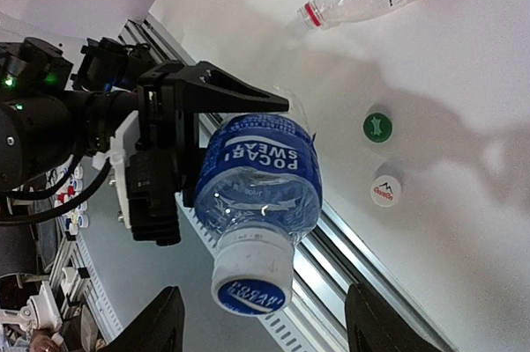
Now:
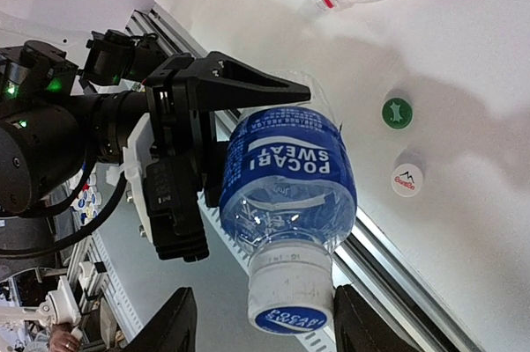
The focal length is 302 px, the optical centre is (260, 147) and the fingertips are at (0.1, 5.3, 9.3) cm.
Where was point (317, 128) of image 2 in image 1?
[290, 133]
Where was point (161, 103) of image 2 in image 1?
[150, 102]
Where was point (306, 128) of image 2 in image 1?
[280, 131]
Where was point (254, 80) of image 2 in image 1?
[237, 89]
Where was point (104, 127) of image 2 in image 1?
[94, 122]
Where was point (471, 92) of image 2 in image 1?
[452, 109]
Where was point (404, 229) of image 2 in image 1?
[381, 237]
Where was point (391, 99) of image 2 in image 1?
[372, 113]
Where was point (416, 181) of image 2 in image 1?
[395, 192]
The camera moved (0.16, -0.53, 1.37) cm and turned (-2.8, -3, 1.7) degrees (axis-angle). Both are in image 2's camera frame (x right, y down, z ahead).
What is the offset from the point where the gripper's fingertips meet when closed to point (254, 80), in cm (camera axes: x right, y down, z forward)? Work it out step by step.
Match in image 1: (237, 89)
Lens distortion: small
Corrected for the turn = (237, 89) rotated by (2.8, 3, -1.7) degrees = (251, 74)
Disparity in y = 74 - 80 = -6 px, too small to triangulate
Depth: about 20.2 cm
Right of the camera = (x - centre x) * depth / focal length = (254 - 260) * 20.2 / 302 = -0.4 cm
Down from the camera = (y - centre y) * depth / focal length = (80 - 147) * 20.2 / 302 = -4.5 cm
From the fingertips = (right, down, depth) - fingertips = (-0.4, -4.5, 20.2) - (0.1, 5.3, 9.3) = (-0.5, -9.8, 10.9) cm
Between the fingers? no
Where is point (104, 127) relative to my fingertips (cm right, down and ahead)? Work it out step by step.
Match in image 1: (94, 122)
Lens distortion: too large to triangulate
Depth: about 19.4 cm
Right of the camera: about -11.1 cm
Down from the camera: about -1.5 cm
From the fingertips = (right, down, depth) - fingertips = (-11.1, -1.5, 19.4) - (0.1, 5.3, 9.3) = (-11.2, -6.8, 10.1) cm
Between the fingers? no
